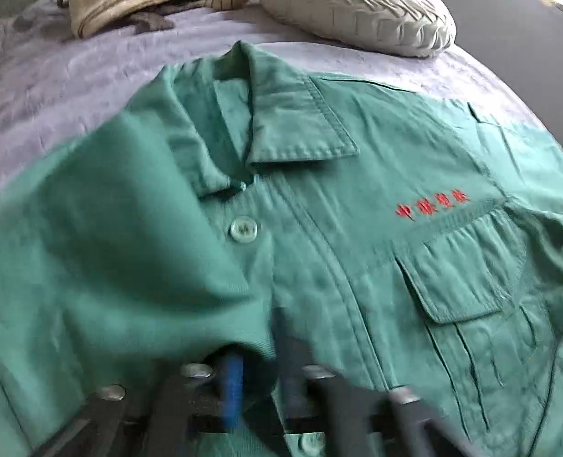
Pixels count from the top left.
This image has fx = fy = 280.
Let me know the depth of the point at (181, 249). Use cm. That's 11 centimeters.
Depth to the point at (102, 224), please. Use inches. I'd estimate 4 inches.
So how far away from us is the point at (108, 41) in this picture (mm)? It's about 331 millimeters away.
